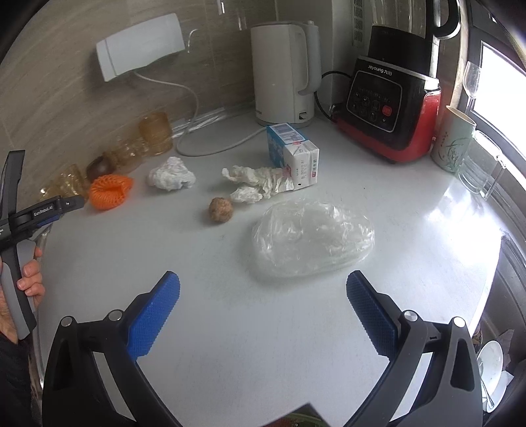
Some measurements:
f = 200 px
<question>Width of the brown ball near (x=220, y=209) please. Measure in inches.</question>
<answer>My estimate is 1.3 in.</answer>
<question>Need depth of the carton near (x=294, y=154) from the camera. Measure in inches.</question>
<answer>10.1 in.</answer>
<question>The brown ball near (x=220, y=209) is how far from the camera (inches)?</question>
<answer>Its depth is about 10.4 in.</answer>
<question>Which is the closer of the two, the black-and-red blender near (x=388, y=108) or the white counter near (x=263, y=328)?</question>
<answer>The white counter is in front.</answer>
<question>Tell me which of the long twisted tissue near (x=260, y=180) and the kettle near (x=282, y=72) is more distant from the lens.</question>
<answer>It's the kettle.</answer>
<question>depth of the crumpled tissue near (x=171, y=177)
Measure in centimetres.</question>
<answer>Estimated at 31.1 cm.</answer>
